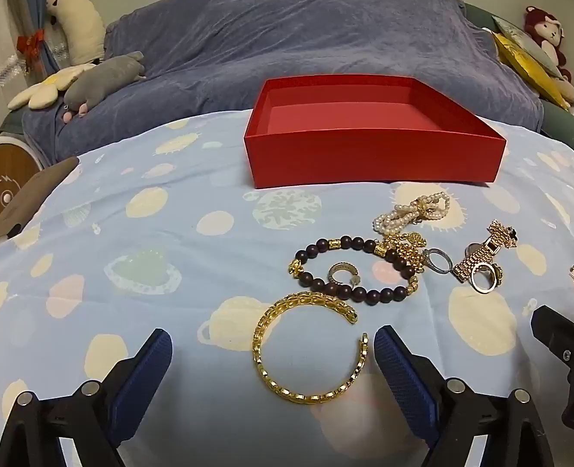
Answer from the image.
delta depth the surface at x=199, y=40 vs the red box at x=372, y=153 (inches)? -> Estimated 30.5 inches.
Depth of the surface at x=405, y=386 from the viewer (inches)? -> Somewhere near 3.1 inches.
What is the distance between the camera and the surface at x=243, y=384 (inches)? -> It's about 4.4 inches away.
How far from the camera would you say the surface at x=308, y=92 is (inches)? -> 15.0 inches or so.
